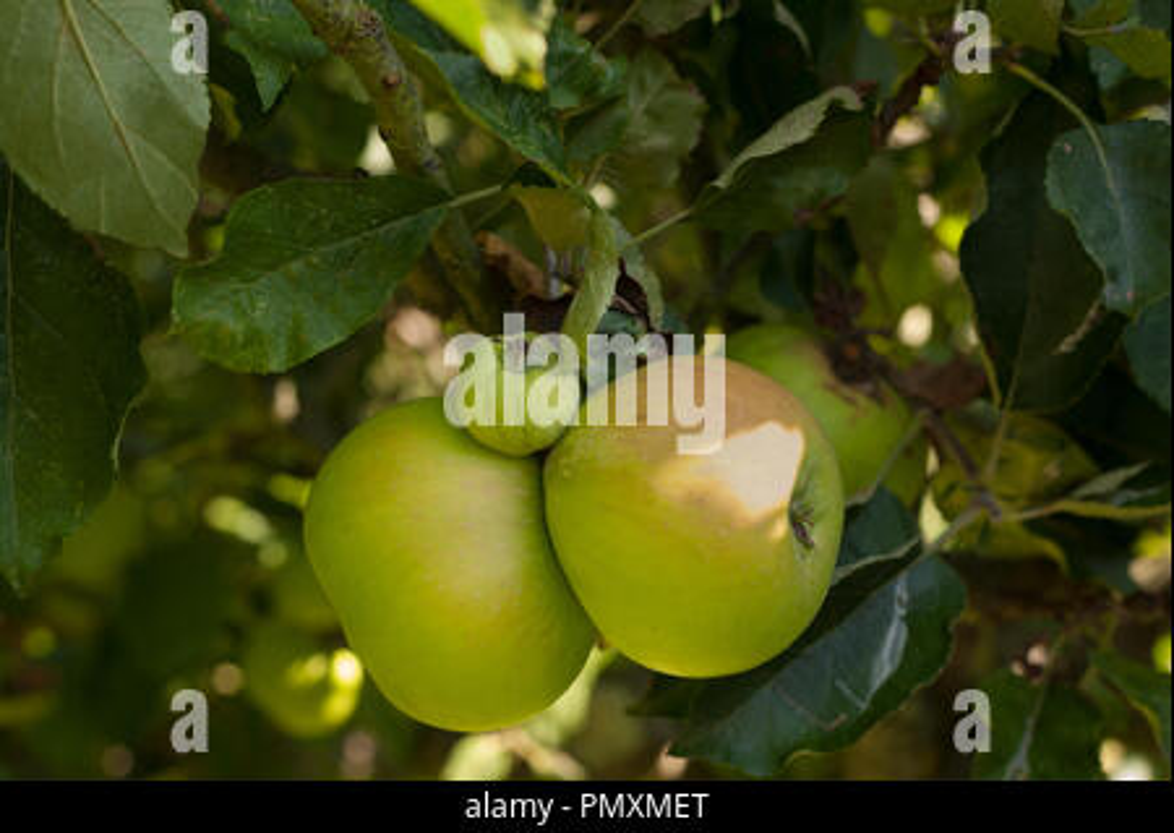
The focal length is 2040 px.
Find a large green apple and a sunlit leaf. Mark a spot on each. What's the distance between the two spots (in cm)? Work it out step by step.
Large green apple: pixel (444, 573), depth ≈ 48.2 cm
Sunlit leaf: pixel (303, 270), depth ≈ 50.2 cm
Offset across the image ≈ 8.1 cm
Depth offset = 50.2 - 48.2 = 2.0 cm
Straight-line distance = sqrt(offset across the image^2 + depth offset^2) = sqrt(8.1^2 + 2.0^2) = 8.3 cm
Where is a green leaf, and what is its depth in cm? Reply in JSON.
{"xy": [830, 656], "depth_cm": 56.0}
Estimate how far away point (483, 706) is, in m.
0.495
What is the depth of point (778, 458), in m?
0.481
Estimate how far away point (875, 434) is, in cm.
60.2
